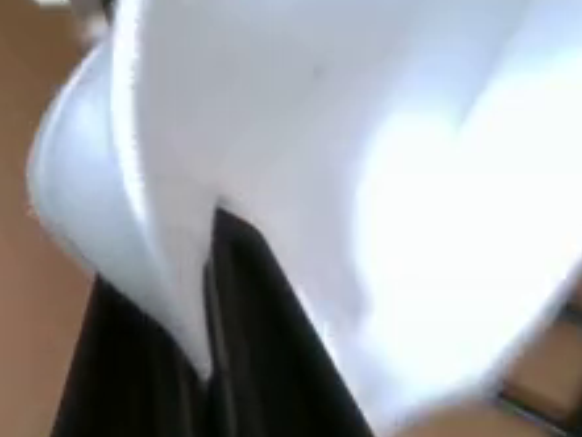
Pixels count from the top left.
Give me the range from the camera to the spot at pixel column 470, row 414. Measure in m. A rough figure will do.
Roughly 1.29 m.
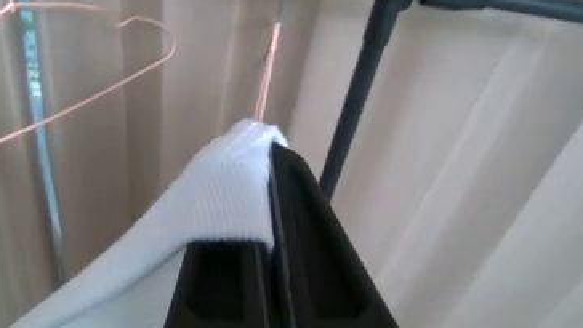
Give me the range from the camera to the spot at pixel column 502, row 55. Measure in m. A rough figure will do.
Roughly 0.70 m.
